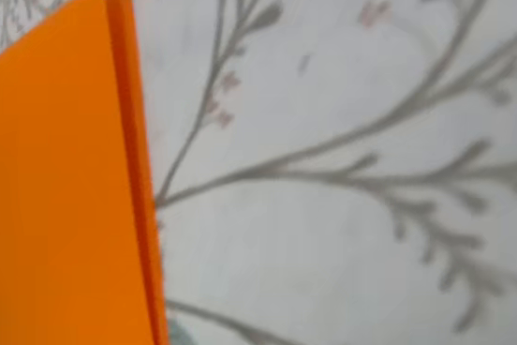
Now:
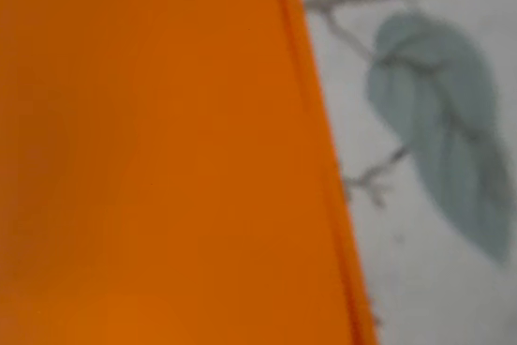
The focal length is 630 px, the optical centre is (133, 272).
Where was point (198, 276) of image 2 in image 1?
out of view
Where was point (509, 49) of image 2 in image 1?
out of view
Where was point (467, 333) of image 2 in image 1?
out of view
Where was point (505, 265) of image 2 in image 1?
out of view
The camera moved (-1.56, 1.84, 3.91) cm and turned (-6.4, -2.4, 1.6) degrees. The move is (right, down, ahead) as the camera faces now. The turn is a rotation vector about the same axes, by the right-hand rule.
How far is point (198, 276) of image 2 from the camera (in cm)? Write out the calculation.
Same point in image 1: out of view, so can't triangulate
Estimated depth: about 8.5 cm
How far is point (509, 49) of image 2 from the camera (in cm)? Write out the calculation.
Same point in image 1: out of view, so can't triangulate
Estimated depth: about 5.2 cm
